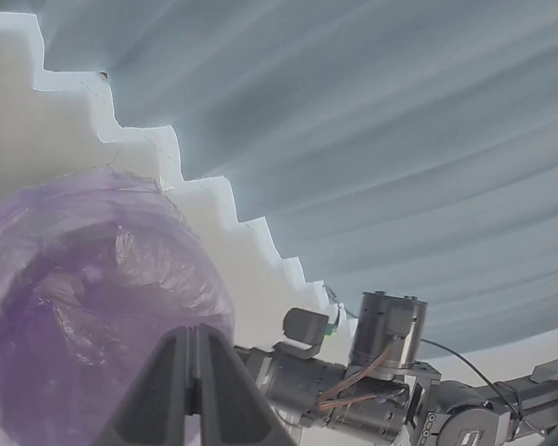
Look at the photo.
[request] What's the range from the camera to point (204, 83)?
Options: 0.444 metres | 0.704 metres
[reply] 0.444 metres
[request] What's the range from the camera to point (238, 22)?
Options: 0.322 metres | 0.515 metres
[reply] 0.322 metres
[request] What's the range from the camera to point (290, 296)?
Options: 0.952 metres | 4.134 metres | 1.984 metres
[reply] 0.952 metres
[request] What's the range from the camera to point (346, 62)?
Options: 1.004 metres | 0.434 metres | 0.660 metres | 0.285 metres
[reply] 0.434 metres
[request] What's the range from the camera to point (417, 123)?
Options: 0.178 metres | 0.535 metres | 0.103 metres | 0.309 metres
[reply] 0.535 metres
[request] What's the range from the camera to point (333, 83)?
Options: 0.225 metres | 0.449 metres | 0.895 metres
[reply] 0.449 metres
